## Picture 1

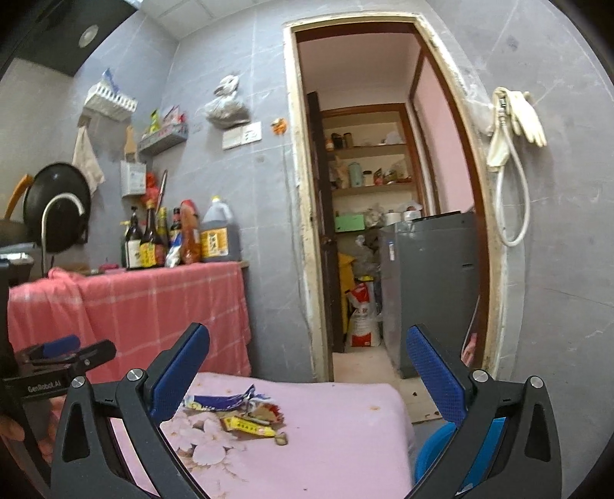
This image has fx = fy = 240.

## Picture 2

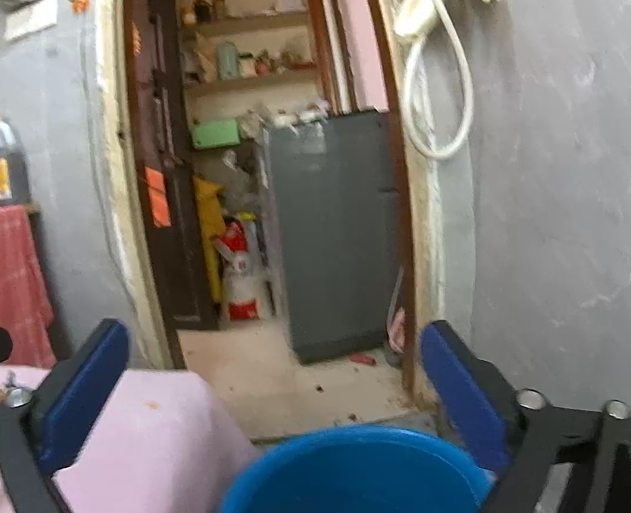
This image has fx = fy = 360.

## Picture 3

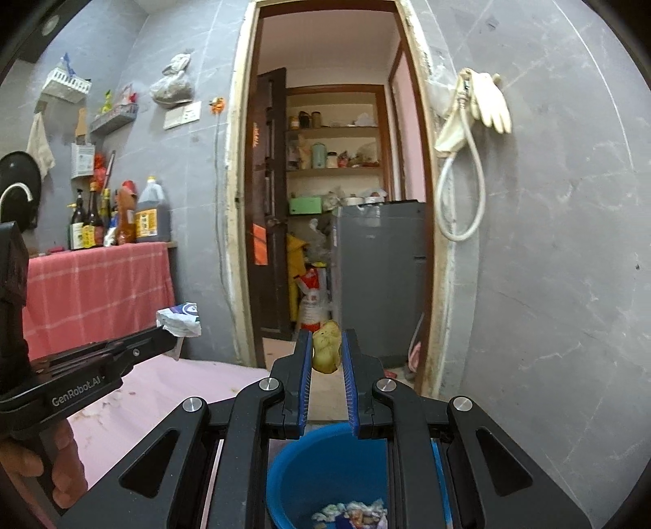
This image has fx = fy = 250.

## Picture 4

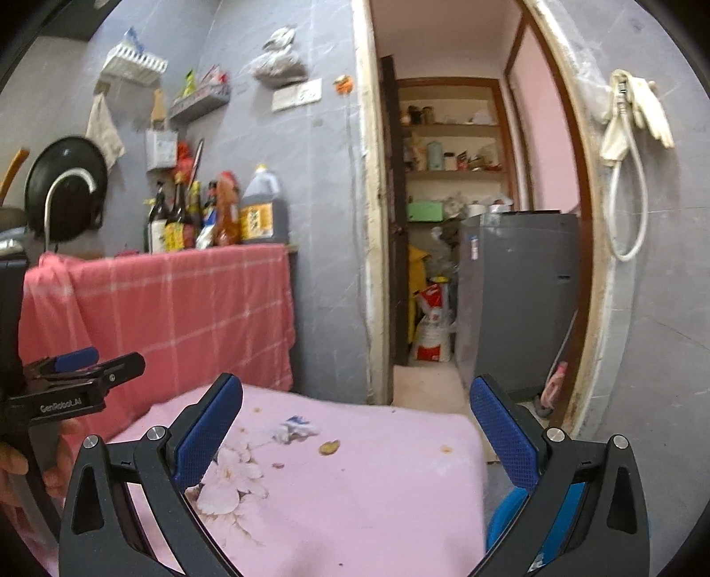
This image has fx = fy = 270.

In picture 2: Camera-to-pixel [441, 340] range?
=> 10.5 cm
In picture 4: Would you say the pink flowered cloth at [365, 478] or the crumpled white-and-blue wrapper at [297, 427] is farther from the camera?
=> The crumpled white-and-blue wrapper
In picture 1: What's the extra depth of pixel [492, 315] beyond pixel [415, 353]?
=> 57.8 cm
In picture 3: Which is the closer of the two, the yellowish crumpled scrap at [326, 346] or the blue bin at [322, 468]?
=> The yellowish crumpled scrap
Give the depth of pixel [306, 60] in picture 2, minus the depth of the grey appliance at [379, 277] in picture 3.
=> 75.6 cm
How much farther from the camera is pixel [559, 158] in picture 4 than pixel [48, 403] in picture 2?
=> 88.8 cm
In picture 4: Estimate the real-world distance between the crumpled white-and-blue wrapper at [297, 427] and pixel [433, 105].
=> 230.3 cm
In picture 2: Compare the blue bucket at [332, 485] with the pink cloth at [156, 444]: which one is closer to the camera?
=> The pink cloth
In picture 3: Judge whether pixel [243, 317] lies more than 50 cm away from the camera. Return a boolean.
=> True
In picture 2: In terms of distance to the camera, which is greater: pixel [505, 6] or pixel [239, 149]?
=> Pixel [239, 149]
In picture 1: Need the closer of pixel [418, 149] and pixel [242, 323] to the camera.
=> Pixel [242, 323]
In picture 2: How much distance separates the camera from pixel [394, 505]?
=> 40.7 cm
